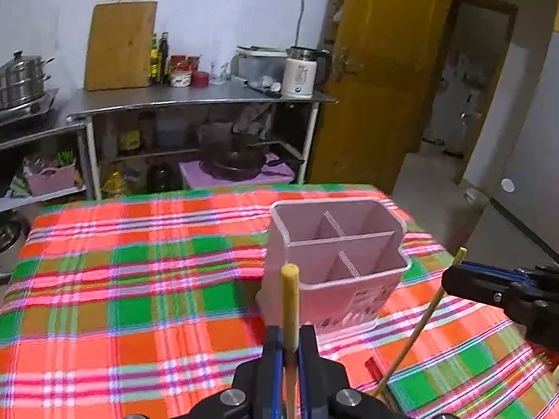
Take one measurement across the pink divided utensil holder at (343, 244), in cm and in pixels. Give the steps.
Real span ≈ 16.9 cm
Edge pixels: (323, 338), (346, 199)
Apparent span = √((346 - 323)² + (338 - 199)²) = 141 px
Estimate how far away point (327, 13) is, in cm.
149.0
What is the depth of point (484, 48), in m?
2.516
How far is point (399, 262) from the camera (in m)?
0.360
